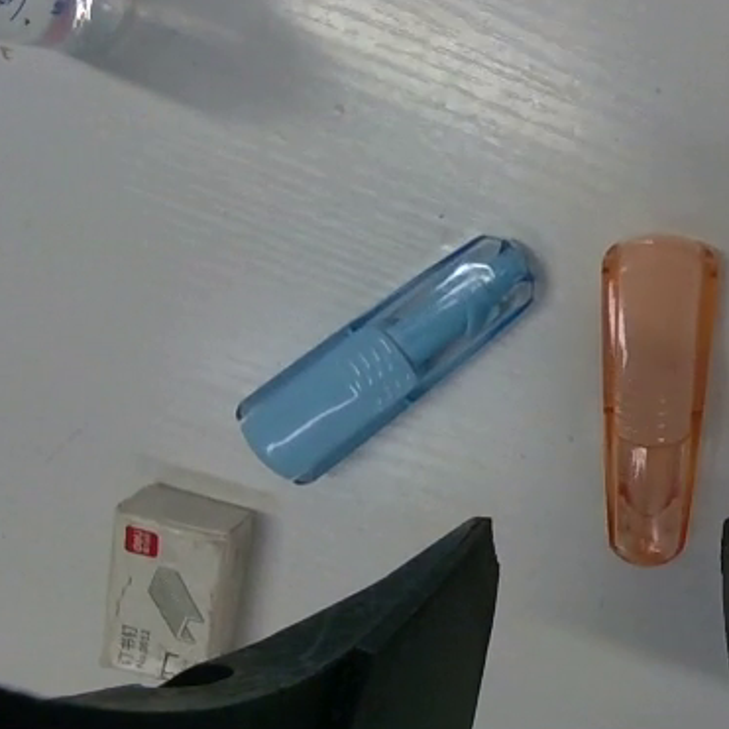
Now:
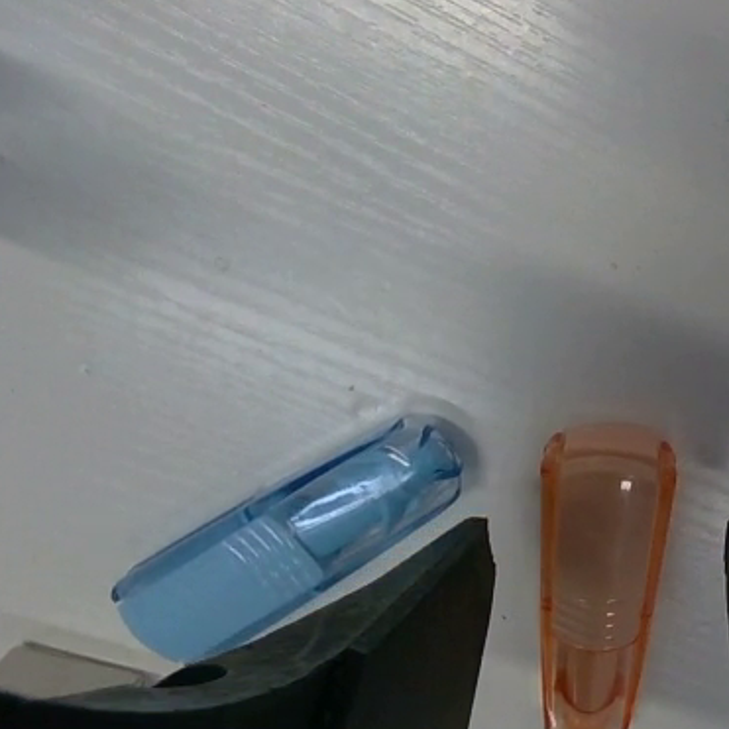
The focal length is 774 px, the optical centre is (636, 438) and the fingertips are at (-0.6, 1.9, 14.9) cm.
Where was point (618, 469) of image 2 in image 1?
[666, 272]
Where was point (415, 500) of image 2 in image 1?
[496, 307]
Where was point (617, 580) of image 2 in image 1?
[669, 379]
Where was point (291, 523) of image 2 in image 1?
[393, 333]
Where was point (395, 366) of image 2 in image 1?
[478, 192]
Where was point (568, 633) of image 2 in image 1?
[629, 432]
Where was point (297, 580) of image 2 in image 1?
[396, 388]
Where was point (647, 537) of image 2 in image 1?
[692, 338]
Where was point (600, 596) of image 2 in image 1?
[654, 395]
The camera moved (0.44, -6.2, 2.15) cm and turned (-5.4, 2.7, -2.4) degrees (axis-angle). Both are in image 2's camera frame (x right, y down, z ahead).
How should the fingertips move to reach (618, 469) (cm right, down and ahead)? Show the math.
Match in image 1: (666, 272)
Lens distortion: small
Without the rotation = (666, 272) rotated by (5.4, -2.7, 2.4) degrees = (638, 195)
Parallax in y = 195 - 469 = -274 px
Pixels from centre = 195 - 438 = -243 px
Depth = (focal length * move down - pixels from centre * move ahead) / parallax = (774 * (-6.2) - (-243) * 2.15) / (-274) = (-4798.8 - (-522.45)) / (-274) = -4276.35 / (-274) = 15.6 cm
Right of the camera = (x - centre x) * depth / focal length = (618 - 636) * 15.6 / 774 = -0.4 cm
Down from the camera = (y - centre y) * depth / focal length = (469 - 438) * 15.6 / 774 = 0.6 cm
Offset = (right, down, depth) - fingertips = (-0.4, 0.6, 15.6) - (-0.6, 1.9, 14.9) = (0.2, -1.3, 0.7) cm
Would the fingertips close on that exact spot? maybe
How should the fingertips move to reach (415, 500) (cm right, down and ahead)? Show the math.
Match in image 1: (496, 307)
Lens distortion: small
Without the rotation = (496, 307) rotated by (5.4, -2.7, 2.4) degrees = (462, 222)
Parallax in y = 222 - 500 = -278 px
Pixels from centre = 222 - 438 = -216 px
Depth = (focal length * move down - pixels from centre * move ahead) / parallax = (774 * (-6.2) - (-216) * 2.15) / (-278) = (-4798.8 - (-464.4)) / (-278) = -4334.4 / (-278) = 15.6 cm
Right of the camera = (x - centre x) * depth / focal length = (415 - 636) * 15.6 / 774 = -4.5 cm
Down from the camera = (y - centre y) * depth / focal length = (500 - 438) * 15.6 / 774 = 1.2 cm
Offset = (right, down, depth) - fingertips = (-4.5, 1.2, 15.6) - (-0.6, 1.9, 14.9) = (-3.9, -0.7, 0.7) cm
Would the fingertips close on that exact spot? maybe
